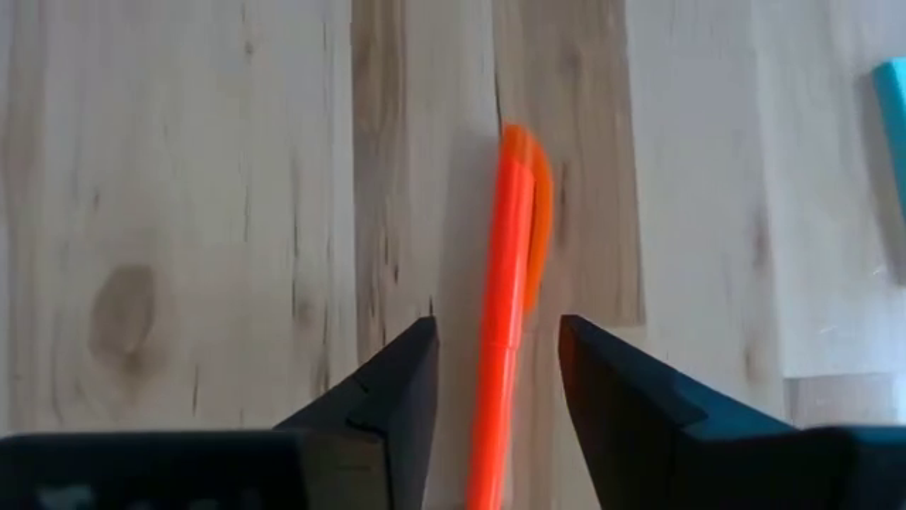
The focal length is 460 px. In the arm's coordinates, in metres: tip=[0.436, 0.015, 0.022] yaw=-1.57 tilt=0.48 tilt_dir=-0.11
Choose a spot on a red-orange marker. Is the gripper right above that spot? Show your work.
Red-orange marker: at (504, 284)
Spot straight below the gripper: (496, 329)
Error right in the picture ≈ 0.002 m
Error up in the picture ≈ 0.013 m
Picture right, in the arm's axes = (cos(yaw), sin(yaw)) = (cos(-1.57), sin(-1.57)) = (0.001, -1.000)
Picture up, in the arm's axes = (-sin(yaw), cos(yaw)) = (1.000, 0.001)
Move = error right · picture right + error up · picture up = 0.002 · (0.001, -1.000) + 0.013 · (1.000, 0.001) = (0.013, -0.002) m
Target = tip + move = (0.436, 0.015) + (0.013, -0.002) = (0.449, 0.013) m
Distance to move = √(0.013² + (-0.002)²) = 0.013 m
Lined up (within 0.02 m)? 0.013 < 0.02, so yes
